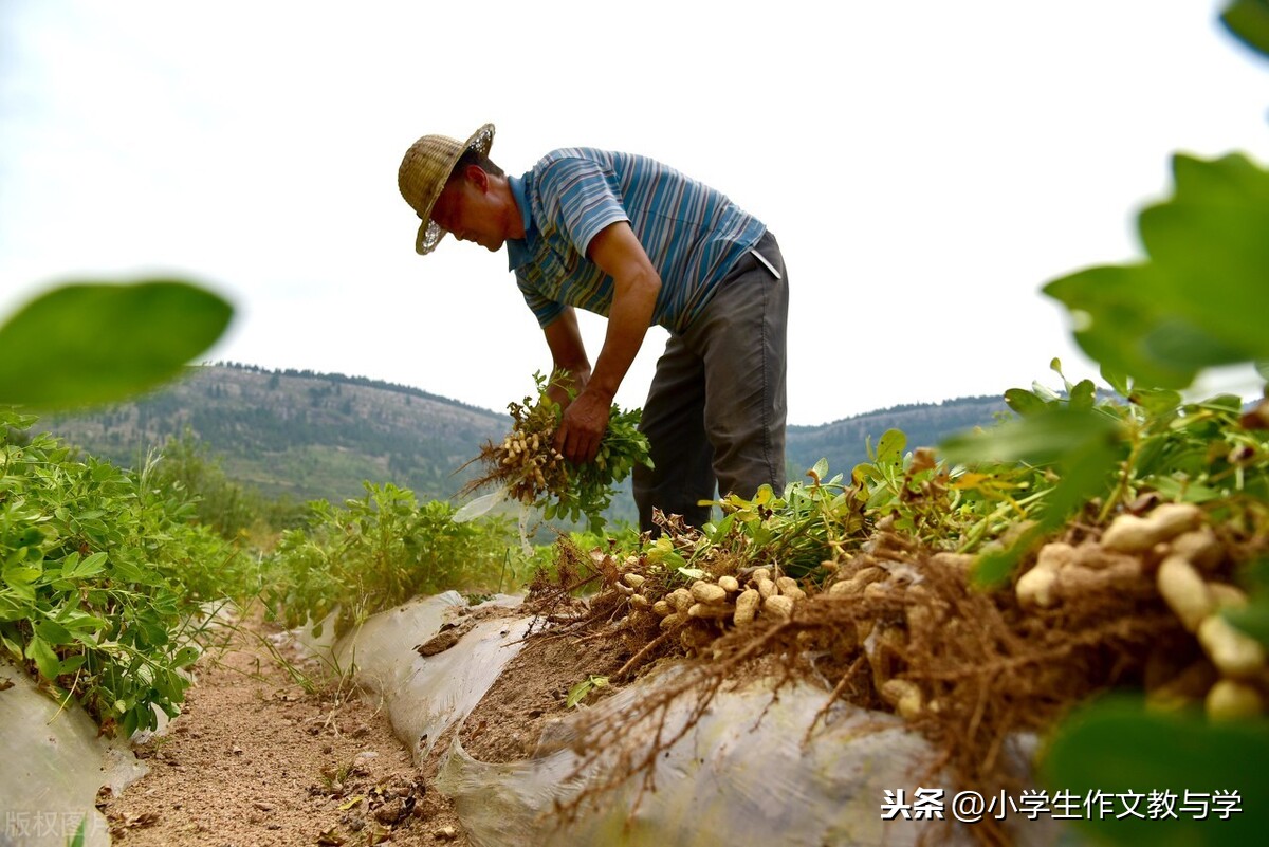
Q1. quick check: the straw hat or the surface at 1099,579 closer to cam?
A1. The surface at 1099,579 sits closer.

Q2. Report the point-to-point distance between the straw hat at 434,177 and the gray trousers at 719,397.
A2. That's roughly 84 cm.

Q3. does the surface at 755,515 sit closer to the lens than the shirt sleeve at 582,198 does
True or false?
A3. true

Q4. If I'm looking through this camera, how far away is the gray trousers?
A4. Roughly 248 cm.

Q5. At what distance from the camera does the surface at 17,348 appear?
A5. Around 71 cm.

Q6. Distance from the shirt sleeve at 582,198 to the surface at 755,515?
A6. Close to 111 cm.

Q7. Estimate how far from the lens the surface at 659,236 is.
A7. Roughly 255 cm from the viewpoint.

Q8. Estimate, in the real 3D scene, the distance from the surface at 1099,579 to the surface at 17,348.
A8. It's about 90 cm.

